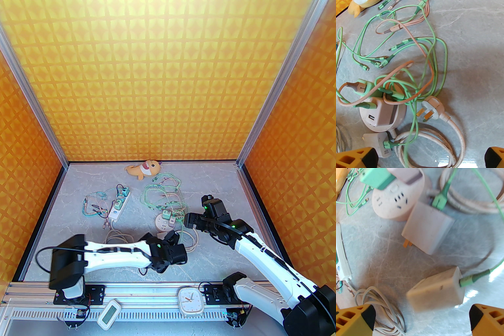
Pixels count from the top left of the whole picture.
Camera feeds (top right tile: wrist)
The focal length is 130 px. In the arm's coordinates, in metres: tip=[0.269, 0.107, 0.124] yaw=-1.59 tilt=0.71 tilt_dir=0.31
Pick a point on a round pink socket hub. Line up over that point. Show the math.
Round pink socket hub: pixel (401, 114)
Where the gripper would land: (448, 130)
Offset right in the image ≈ -0.081 m
Offset up in the image ≈ 0.027 m
Image right, in the arm's axes = (cos(yaw), sin(yaw)) = (cos(-1.59), sin(-1.59)) = (-0.019, -1.000)
Image up, in the arm's axes = (-sin(yaw), cos(yaw)) = (1.000, -0.019)
Move = offset right × image right + offset up × image up = -0.081 × (-0.019, -1.000) + 0.027 × (1.000, -0.019) = (0.029, 0.080) m
Target = tip + move = (0.269, 0.107) + (0.029, 0.080) = (0.298, 0.187) m
Length of the move = √(0.029² + 0.080²) = 0.085 m
Already lined up (within 0.02 m)? 0.085 ≥ 0.02, so no
